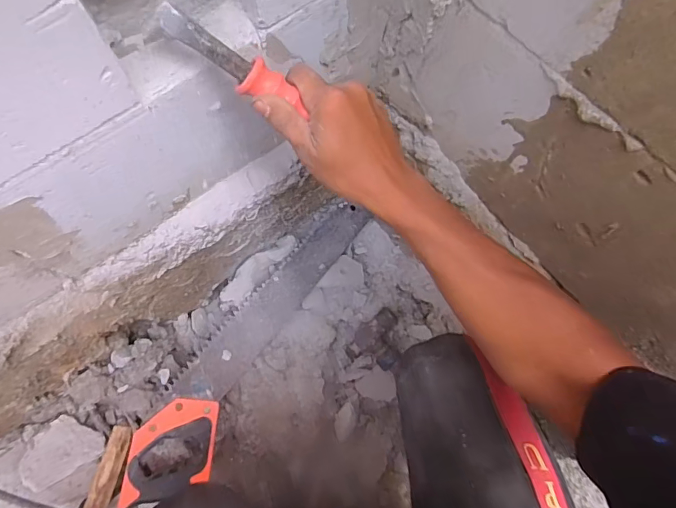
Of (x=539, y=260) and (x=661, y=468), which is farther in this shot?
(x=539, y=260)

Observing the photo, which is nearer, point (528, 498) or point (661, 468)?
point (661, 468)

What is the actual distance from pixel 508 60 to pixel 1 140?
0.403 metres

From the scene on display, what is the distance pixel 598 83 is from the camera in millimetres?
337

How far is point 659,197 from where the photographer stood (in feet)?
1.167

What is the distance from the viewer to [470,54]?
1.370 ft

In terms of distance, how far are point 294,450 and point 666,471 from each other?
1.638 ft

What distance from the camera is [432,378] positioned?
509 mm

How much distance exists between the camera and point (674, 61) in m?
0.290

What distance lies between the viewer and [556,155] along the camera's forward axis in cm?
40.9

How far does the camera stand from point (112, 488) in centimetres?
59.8

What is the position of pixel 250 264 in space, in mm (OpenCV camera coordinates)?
(-146, 16, 720)

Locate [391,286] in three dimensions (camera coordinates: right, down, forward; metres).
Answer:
(0.085, 0.051, 0.755)

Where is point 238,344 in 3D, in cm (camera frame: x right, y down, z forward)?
(-15.3, 13.4, 66.3)

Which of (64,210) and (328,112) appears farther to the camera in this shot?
(64,210)

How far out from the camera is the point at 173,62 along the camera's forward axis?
35.8 cm

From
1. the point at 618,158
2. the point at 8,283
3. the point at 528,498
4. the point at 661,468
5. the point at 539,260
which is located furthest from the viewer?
the point at 539,260

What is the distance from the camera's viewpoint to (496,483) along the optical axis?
1.539 feet

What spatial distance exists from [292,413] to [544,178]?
475mm

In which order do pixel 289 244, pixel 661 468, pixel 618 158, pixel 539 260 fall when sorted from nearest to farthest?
pixel 661 468 < pixel 618 158 < pixel 539 260 < pixel 289 244

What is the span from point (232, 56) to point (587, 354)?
0.348 meters

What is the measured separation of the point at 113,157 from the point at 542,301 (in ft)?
1.240

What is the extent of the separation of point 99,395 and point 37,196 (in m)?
0.400
